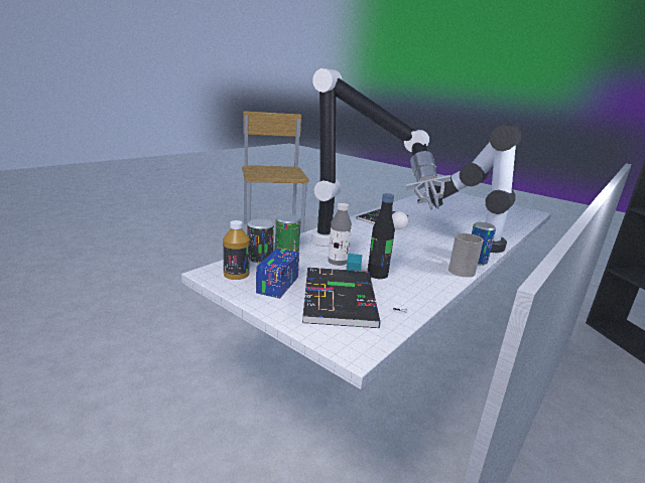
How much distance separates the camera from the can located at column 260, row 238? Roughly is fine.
The can located at column 260, row 238 sits about 113 cm away.
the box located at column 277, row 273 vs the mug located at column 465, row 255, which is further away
The mug, I'd say.
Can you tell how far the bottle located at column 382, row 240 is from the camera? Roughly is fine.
The camera is 108 cm from the bottle located at column 382, row 240.
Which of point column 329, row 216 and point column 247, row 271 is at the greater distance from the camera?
It's point column 329, row 216.
